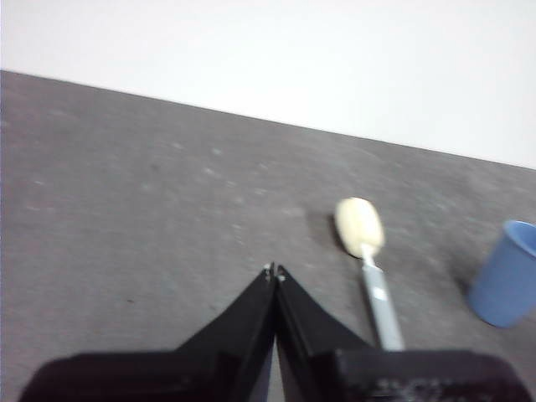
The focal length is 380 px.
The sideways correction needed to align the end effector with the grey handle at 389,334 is 11.0 centimeters to the right.
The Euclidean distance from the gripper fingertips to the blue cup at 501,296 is 39.6 centimeters.
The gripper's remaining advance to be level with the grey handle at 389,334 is 18.2 centimeters.
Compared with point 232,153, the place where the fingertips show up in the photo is lower.
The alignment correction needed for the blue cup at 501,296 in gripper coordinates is 25.3 centimeters to the right and 17.8 centimeters down.
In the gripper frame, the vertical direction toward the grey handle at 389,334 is down.
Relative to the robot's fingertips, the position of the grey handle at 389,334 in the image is lower.
